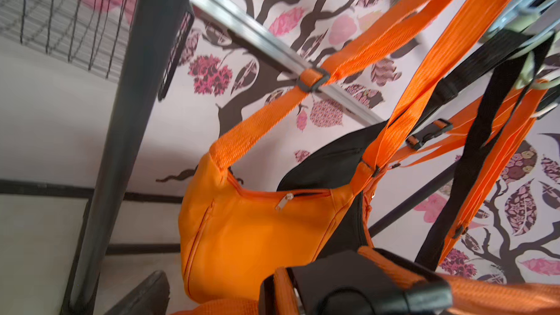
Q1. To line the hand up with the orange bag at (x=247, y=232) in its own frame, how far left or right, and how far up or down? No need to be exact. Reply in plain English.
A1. Go 0.03 meters to the left and 0.15 meters down.

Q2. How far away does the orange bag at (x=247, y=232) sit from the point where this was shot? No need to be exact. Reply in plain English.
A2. Depth: 0.32 meters.

